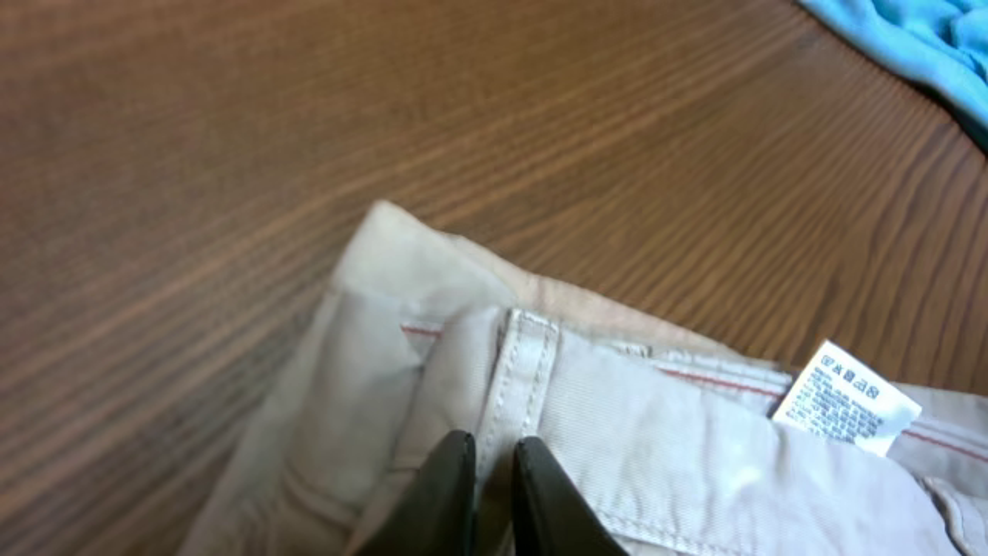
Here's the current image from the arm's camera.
The actual distance between the cloth located at (454, 342) and the tag located at (842, 403) is close to 10.6cm.
The real width of the tag located at (842, 403) is roughly 2.1cm.
Relative to the camera, the tag located at (842, 403) sits at a depth of 13.4cm.
